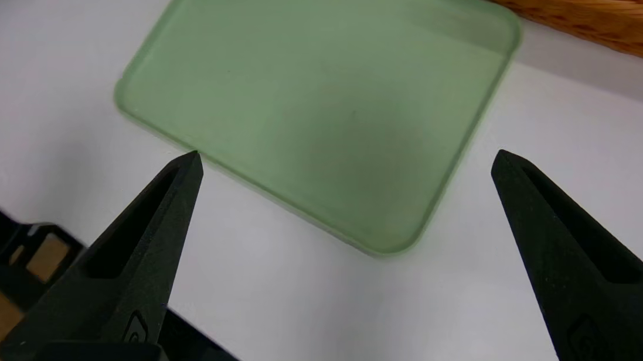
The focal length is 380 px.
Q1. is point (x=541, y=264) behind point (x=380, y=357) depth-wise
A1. No.

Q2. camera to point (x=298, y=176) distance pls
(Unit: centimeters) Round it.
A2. 38 centimetres.

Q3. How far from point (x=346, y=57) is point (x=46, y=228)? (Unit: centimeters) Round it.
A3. 39 centimetres.

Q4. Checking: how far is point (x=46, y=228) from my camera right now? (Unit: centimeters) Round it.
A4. 43 centimetres.

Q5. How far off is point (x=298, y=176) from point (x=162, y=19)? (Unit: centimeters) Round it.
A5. 28 centimetres.

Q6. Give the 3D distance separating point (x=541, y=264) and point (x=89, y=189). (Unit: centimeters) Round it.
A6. 46 centimetres.

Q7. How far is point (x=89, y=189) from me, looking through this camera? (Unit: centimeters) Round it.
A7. 43 centimetres.

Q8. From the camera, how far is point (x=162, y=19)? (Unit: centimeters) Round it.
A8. 47 centimetres.

